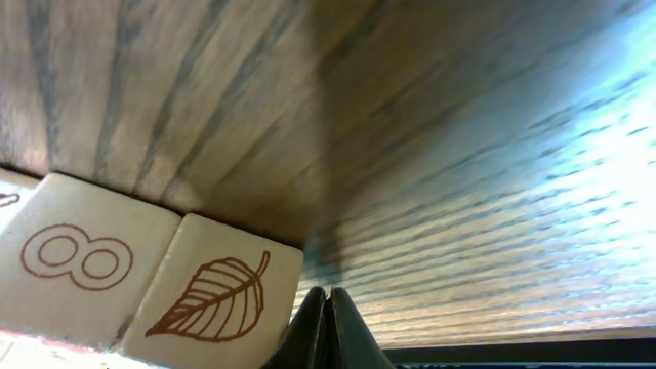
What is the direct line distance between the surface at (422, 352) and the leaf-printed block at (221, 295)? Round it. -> 11 centimeters
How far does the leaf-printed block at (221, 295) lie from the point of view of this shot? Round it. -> 7 centimeters
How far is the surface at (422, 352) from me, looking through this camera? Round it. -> 14 centimeters
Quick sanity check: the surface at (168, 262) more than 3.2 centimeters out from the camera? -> Yes
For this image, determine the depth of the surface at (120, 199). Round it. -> 8 centimeters
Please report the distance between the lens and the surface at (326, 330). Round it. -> 8 centimeters
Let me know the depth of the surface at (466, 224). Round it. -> 6 centimeters
